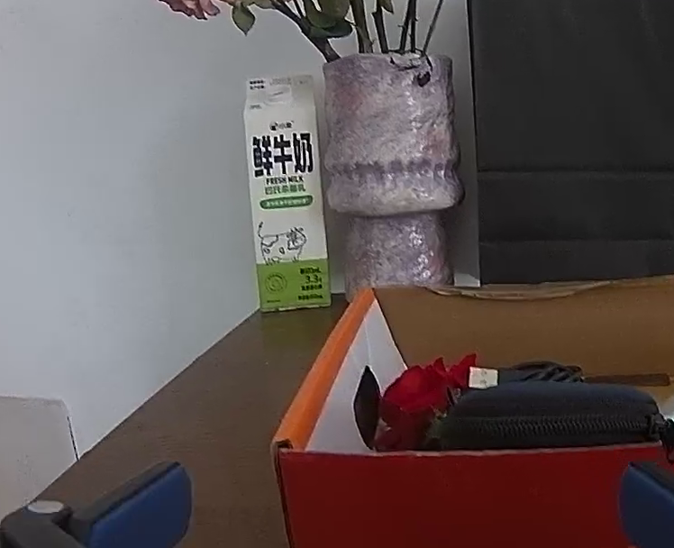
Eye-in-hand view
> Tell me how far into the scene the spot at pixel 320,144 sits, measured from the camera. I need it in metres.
About 0.657 m.
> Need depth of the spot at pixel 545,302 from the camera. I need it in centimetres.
About 39.7 cm.
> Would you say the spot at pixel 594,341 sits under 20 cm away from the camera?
No.
